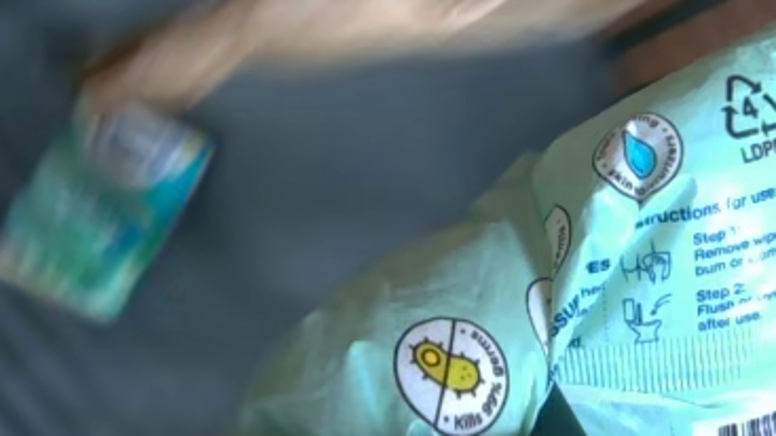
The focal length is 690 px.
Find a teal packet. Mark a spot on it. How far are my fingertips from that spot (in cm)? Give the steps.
Where the fingertips would meet: pixel (452, 402), depth ≈ 9.5 cm
Teal packet: pixel (102, 200), depth ≈ 29.0 cm
Forward = object depth - fingertip depth = 29.0 - 9.5 = 19.5 cm
Right of the fingertips ≈ -15.1 cm
Down from the fingertips ≈ -1.6 cm
Total distance = √(forward² + right² + down²) = √(19.5² + (-15.1)² + (-1.6)²) = 24.7 cm
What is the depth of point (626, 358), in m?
0.090
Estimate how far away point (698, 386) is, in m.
0.091
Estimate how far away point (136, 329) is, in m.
0.294
